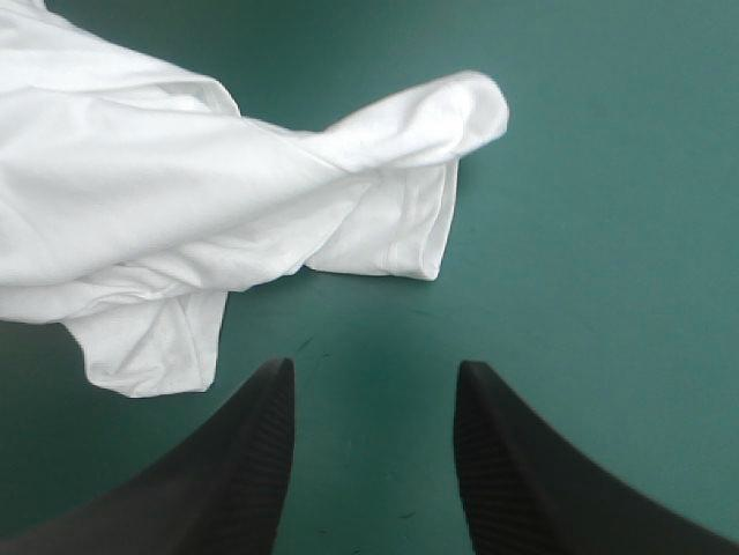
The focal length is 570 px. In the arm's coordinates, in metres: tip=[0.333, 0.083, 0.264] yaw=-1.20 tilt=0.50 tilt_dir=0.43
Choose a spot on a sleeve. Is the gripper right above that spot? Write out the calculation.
Sleeve: at (404, 221)
Where the gripper would land: (378, 358)
Gap right in the image ≈ 0.013 m
Gap up in the image ≈ 0.074 m
Image right, in the arm's axes = (cos(yaw), sin(yaw)) = (cos(-1.20), sin(-1.20)) = (0.362, -0.932)
Image up, in the arm's axes = (-sin(yaw), cos(yaw)) = (0.932, 0.362)
Move = gap right * image right + gap up * image up = 0.013 * (0.362, -0.932) + 0.074 * (0.932, 0.362) = (0.074, 0.015) m
New position = tip + move = (0.333, 0.083) + (0.074, 0.015) = (0.407, 0.098) m
Distance to move = sqrt(0.074^2 + 0.015^2) = 0.076 m
Lined up (within 0.02 m)? 0.076 >= 0.02, so no
